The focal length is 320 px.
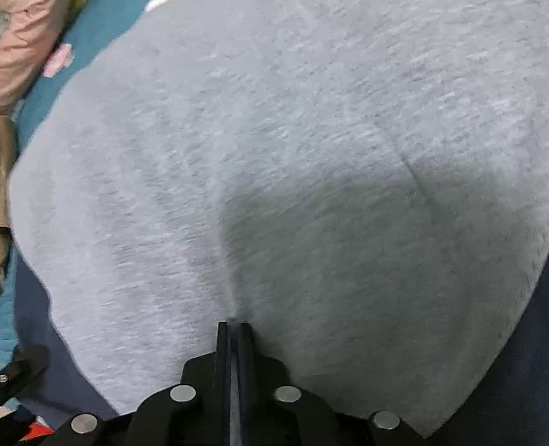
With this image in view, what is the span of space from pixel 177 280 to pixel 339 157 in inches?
3.26

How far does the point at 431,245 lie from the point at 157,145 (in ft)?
0.415

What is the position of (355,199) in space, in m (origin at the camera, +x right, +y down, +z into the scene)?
(0.027, -0.008, 0.102)

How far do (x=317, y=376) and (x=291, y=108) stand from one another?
9.6cm

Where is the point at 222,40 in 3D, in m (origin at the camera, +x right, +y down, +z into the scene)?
(-0.021, -0.088, 0.131)

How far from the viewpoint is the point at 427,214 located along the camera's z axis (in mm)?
94

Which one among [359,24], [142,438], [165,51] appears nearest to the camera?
[142,438]

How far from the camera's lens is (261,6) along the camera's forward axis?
122 mm

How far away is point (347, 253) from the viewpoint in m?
0.102

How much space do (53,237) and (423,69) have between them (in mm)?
225

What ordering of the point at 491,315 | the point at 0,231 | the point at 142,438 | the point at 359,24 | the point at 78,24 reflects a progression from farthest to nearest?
the point at 78,24
the point at 0,231
the point at 359,24
the point at 491,315
the point at 142,438

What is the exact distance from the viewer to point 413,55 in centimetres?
9.9

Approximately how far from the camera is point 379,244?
3.84 inches

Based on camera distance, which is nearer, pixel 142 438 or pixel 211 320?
pixel 142 438

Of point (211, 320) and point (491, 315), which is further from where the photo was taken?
point (211, 320)

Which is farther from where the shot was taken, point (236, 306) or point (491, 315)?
point (236, 306)

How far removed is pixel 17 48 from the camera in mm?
313

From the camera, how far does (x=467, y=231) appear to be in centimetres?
8.9

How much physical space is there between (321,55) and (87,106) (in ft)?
0.493

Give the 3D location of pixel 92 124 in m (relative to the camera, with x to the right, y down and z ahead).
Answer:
(-0.109, -0.064, 0.164)

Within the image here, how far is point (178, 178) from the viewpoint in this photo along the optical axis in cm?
13.7

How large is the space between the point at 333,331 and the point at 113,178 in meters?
0.133

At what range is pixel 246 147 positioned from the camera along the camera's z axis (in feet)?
0.404
